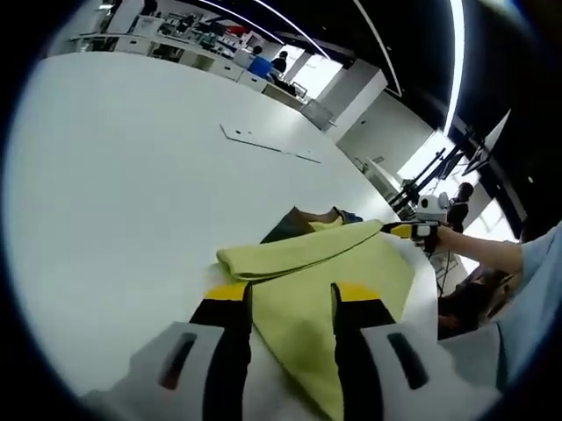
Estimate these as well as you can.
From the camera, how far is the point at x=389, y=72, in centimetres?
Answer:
303.1cm
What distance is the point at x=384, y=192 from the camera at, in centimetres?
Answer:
217.3cm
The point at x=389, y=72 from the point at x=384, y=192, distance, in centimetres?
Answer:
328.1cm
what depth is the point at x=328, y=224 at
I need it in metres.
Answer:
0.266m
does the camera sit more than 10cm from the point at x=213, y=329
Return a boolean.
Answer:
False
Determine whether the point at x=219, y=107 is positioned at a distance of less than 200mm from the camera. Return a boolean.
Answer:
False
